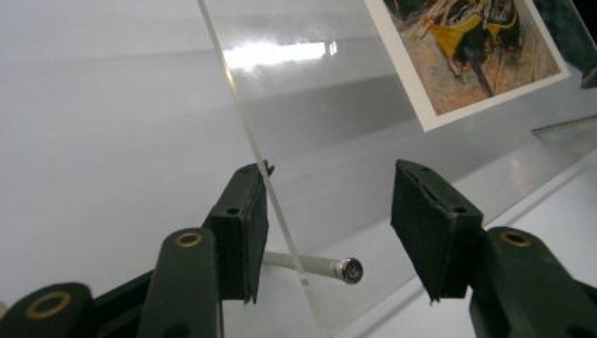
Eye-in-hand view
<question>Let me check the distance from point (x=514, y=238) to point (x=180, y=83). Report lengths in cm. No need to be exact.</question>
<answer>roughly 21 cm</answer>
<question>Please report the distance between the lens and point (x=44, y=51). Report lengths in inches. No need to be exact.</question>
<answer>8 in.</answer>
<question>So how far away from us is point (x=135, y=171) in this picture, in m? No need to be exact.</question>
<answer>Looks like 0.16 m.</answer>
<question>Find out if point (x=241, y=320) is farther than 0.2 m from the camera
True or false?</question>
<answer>false</answer>
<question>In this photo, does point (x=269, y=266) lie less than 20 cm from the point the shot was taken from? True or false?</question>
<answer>true</answer>
